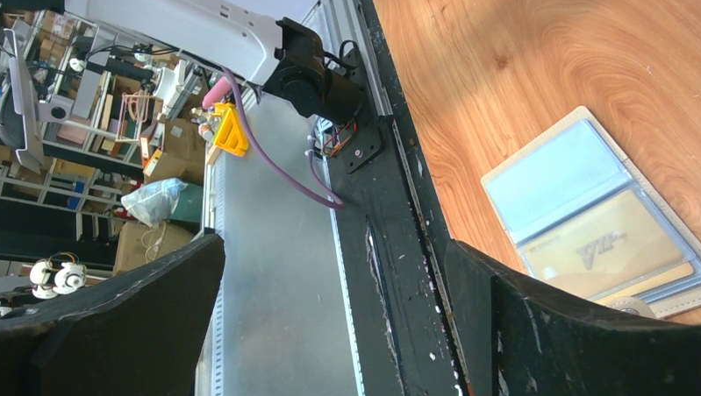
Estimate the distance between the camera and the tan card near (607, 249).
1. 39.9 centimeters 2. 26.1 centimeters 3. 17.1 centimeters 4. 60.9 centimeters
2. 26.1 centimeters
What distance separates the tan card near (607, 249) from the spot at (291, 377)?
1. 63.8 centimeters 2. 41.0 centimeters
2. 41.0 centimeters
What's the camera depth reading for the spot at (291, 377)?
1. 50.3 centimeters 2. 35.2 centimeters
1. 50.3 centimeters
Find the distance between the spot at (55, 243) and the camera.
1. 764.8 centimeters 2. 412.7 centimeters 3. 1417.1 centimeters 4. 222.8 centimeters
2. 412.7 centimeters
